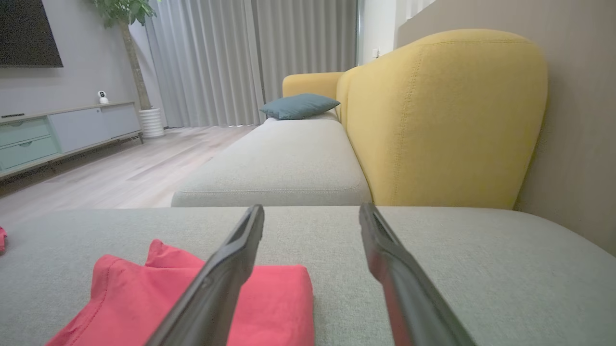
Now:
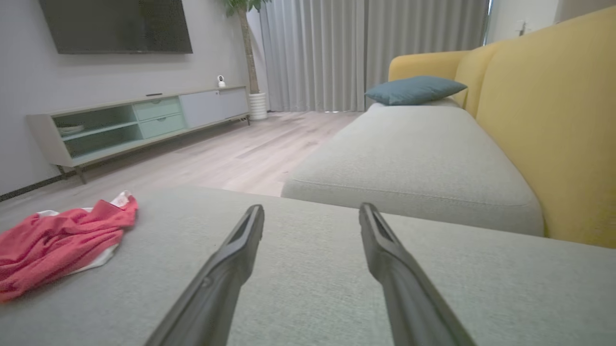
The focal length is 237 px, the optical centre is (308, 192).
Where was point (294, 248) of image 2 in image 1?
[163, 239]
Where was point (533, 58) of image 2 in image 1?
[364, 83]
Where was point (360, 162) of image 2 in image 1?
[240, 169]
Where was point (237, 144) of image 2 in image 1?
[129, 166]
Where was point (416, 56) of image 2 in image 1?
[304, 75]
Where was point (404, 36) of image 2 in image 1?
[293, 57]
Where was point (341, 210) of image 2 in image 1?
[212, 208]
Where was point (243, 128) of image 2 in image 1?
[135, 147]
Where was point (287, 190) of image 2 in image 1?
[175, 202]
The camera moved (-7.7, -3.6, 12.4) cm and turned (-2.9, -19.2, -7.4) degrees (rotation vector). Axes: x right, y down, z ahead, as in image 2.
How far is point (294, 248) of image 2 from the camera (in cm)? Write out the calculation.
In image 1: (163, 239)
Lens distortion: small
Without the rotation = (163, 239) rotated by (2.9, 19.2, 7.4) degrees = (254, 210)
Disparity in x = 254 - 294 = -40 px
Pixels from centre = 254 - 308 = -54 px
Depth = (focal length * move right - pixels from centre * move ahead) / disparity = (237 * (-7.7) - (-54) * 12.4) / (-40) = (-1824.9 - (-669.6)) / (-40) = -1155.3 / (-40) = 28.9 cm
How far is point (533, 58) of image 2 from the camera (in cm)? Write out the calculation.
In image 1: (364, 83)
Lens distortion: too large to triangulate
Estimated depth ~ 61.6 cm
